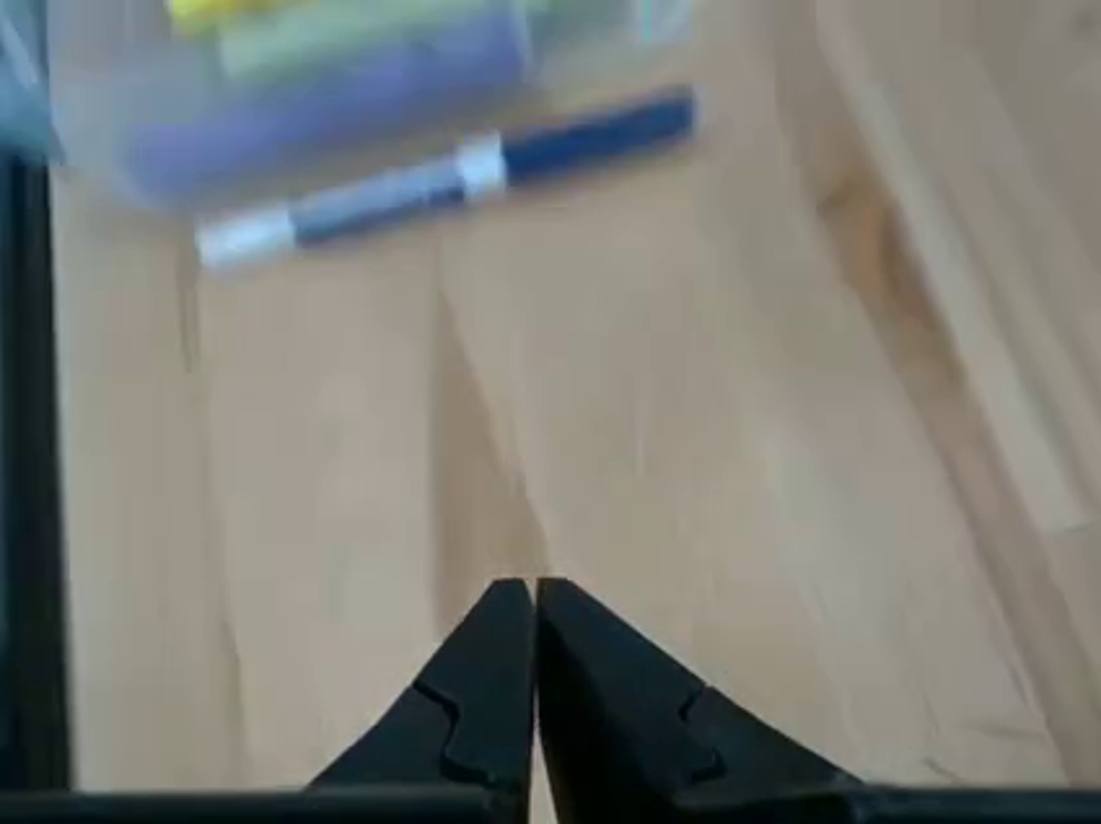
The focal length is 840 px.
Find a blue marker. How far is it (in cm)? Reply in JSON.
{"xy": [490, 167], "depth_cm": 22.0}
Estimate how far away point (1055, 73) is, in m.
0.179
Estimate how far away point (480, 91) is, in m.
0.228
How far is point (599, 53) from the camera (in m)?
0.218
